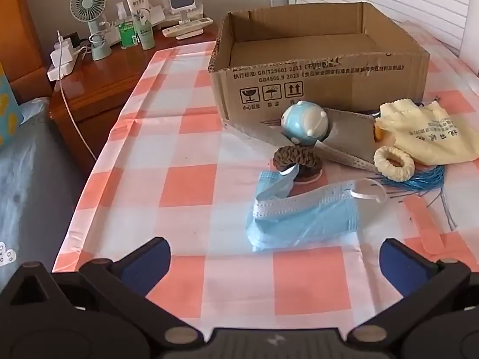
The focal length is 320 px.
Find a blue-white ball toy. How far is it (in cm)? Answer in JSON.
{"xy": [304, 121], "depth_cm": 31.0}
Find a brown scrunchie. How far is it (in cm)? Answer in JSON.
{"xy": [287, 156], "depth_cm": 26.8}
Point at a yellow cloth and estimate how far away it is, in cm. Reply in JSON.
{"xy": [435, 138], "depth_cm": 30.8}
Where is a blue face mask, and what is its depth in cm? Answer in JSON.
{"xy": [321, 214], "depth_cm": 23.8}
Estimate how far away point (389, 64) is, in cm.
32.5
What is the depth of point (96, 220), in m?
0.277
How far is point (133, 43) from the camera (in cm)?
75.8
